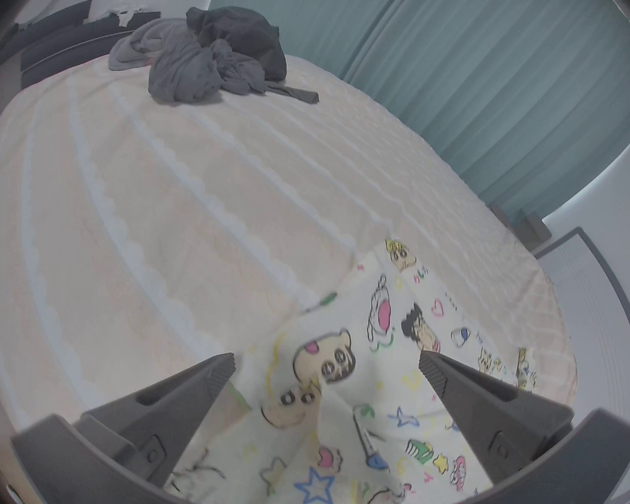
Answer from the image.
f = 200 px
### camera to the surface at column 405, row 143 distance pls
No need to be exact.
24 in.

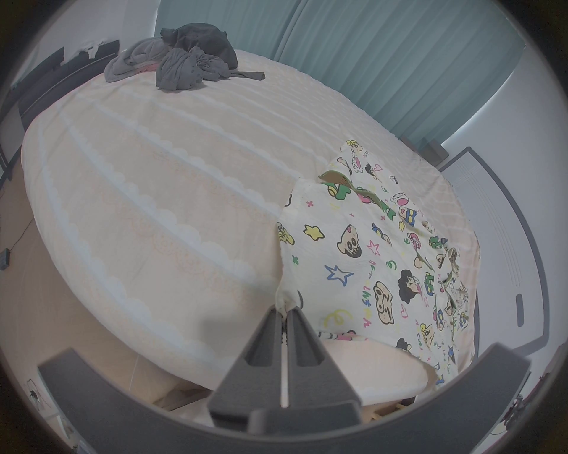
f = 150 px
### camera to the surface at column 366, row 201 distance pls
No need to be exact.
9 in.

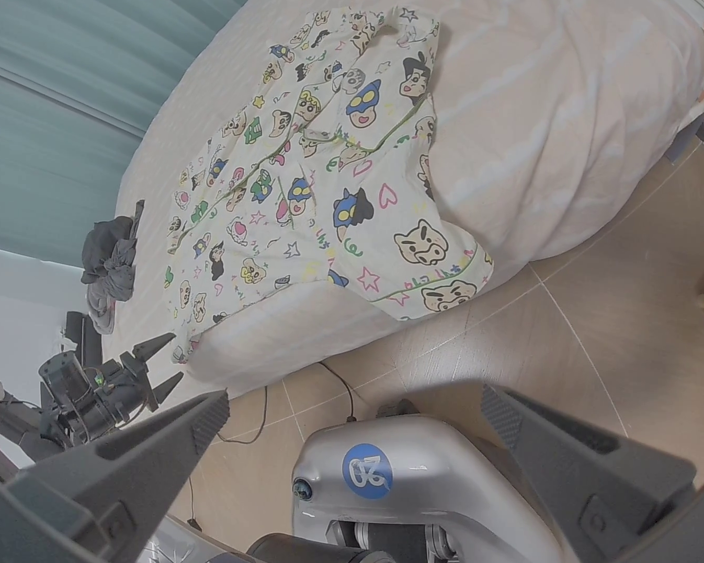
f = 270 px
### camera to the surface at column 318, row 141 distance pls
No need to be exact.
12 in.

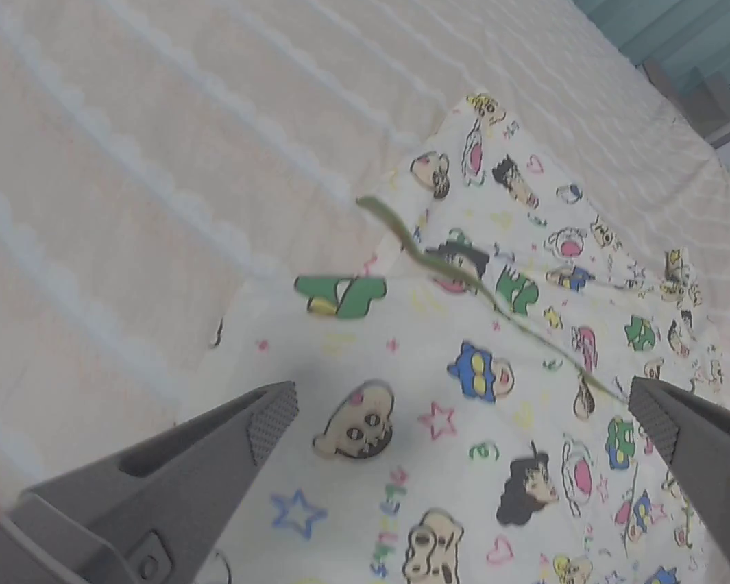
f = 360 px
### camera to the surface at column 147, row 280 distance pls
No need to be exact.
7 in.

